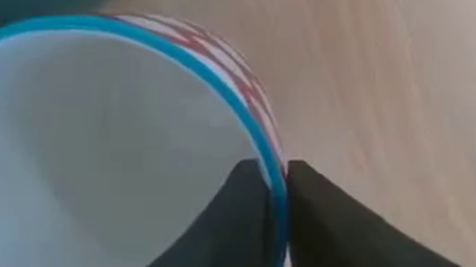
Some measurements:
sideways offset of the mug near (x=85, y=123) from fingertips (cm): 5.5 left
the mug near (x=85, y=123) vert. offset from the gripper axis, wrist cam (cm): 0.5 up
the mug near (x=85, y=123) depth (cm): 13.7
